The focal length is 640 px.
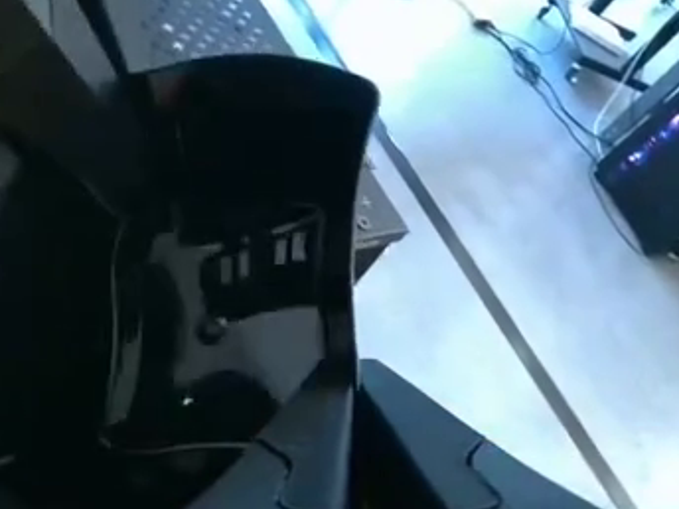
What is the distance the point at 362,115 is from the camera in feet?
0.37

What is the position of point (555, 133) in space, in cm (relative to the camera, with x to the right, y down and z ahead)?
(92.5, -52.1, 285.1)

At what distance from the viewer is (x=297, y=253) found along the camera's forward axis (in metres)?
0.12

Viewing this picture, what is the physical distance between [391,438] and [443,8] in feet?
10.58

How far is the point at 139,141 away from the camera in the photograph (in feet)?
0.40

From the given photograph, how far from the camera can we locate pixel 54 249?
13.2 centimetres

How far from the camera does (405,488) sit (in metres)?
0.07

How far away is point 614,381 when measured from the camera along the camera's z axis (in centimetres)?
206.0

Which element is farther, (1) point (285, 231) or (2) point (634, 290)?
(2) point (634, 290)

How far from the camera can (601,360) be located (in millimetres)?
2090

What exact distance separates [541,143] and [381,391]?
9.268 feet

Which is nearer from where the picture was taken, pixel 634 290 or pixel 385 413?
pixel 385 413

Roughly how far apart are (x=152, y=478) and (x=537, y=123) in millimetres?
2915

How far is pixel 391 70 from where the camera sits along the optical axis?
2.53 meters

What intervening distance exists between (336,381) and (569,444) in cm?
189.0

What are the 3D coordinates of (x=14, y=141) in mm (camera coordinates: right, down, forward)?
(-65, -23, 124)

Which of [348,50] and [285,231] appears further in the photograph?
[348,50]

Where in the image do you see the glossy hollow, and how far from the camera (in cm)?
(188, 292), 13.3 cm
